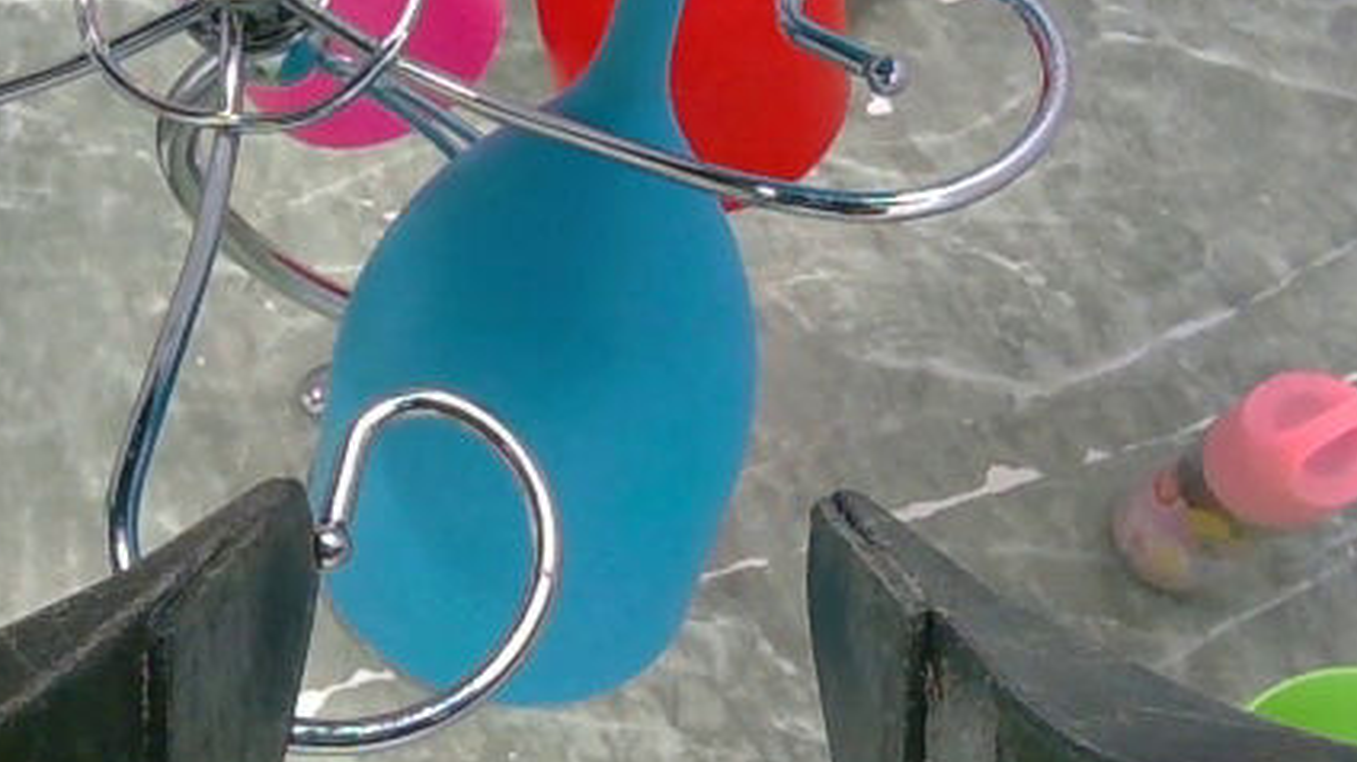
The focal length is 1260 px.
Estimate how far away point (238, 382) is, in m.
0.524
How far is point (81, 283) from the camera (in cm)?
54.6
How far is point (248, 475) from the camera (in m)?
0.506
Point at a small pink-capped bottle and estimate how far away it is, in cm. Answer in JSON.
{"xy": [1297, 449], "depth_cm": 35.8}
